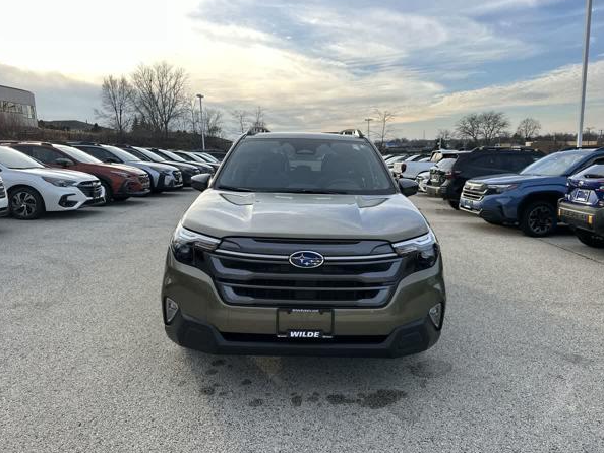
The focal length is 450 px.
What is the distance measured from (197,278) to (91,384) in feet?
3.78

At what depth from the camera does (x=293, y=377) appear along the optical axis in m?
3.29

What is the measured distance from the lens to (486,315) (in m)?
4.58

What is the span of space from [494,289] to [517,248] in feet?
9.69

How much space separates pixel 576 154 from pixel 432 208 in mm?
4936

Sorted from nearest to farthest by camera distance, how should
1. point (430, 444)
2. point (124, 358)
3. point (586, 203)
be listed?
point (430, 444) < point (124, 358) < point (586, 203)

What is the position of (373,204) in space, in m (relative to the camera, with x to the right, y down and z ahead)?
(0.55, -0.17, 3.49)

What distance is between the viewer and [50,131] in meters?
49.4

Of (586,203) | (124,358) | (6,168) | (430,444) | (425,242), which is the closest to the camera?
(430,444)

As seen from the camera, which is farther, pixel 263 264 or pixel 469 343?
pixel 469 343

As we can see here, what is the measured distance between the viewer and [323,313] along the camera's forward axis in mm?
2723

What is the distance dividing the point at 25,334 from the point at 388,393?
3.13 metres

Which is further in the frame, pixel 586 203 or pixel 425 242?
pixel 586 203

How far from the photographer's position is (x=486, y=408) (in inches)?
114

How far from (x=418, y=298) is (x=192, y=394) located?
163 cm

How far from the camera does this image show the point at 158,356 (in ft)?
11.8

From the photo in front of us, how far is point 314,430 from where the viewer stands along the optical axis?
2.68 meters

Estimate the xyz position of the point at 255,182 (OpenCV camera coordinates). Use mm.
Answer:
(-414, -397, 4066)

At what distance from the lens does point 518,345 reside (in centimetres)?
387

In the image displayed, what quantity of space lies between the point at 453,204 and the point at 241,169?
10.4m

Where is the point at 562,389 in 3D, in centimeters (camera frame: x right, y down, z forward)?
(183, 114, 316)

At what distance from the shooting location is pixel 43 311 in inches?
179

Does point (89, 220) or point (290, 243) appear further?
point (89, 220)
